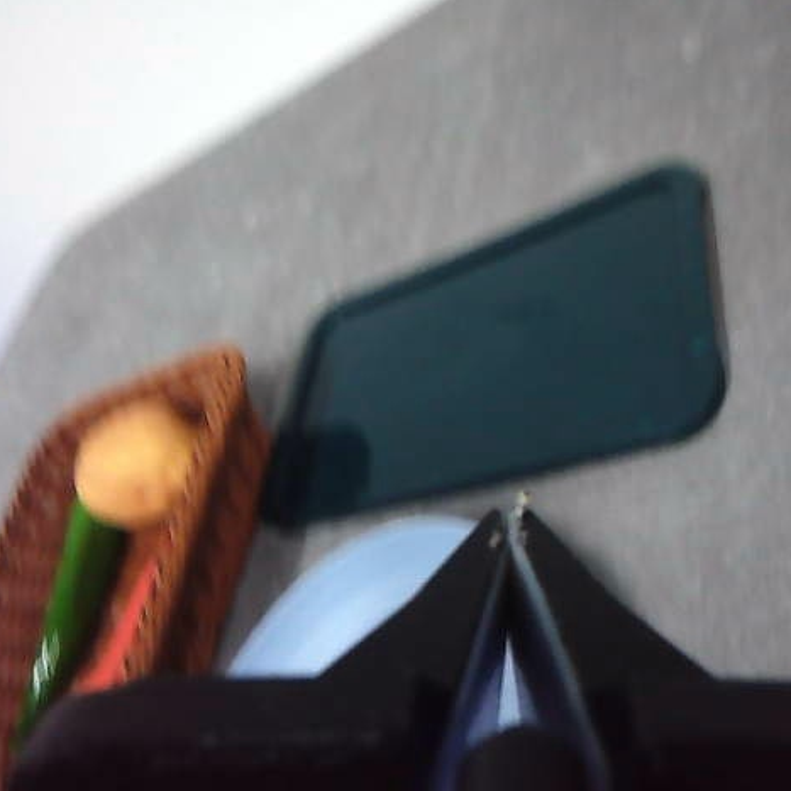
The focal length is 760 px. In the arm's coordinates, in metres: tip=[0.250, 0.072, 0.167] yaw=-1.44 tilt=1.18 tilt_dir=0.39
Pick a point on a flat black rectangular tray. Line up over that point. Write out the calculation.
Flat black rectangular tray: pixel (514, 349)
Where the gripper would land: right of the picture
Gap right in the picture ≈ -0.083 m
Gap up in the picture ≈ 0.205 m
Picture right, in the arm's axes = (cos(yaw), sin(yaw)) = (cos(-1.44), sin(-1.44)) = (0.130, -0.991)
Picture up, in the arm's axes = (-sin(yaw), cos(yaw)) = (0.991, 0.130)
Move = gap right × picture right + gap up × picture up = -0.083 × (0.130, -0.991) + 0.205 × (0.991, 0.130) = (0.192, 0.109) m
Target = tip + move = (0.250, 0.072) + (0.192, 0.109) = (0.442, 0.181) m
Distance to move = √(0.192² + 0.109²) = 0.221 m
Lined up before moving (within 0.02 m)? 0.221 ≥ 0.02, so no
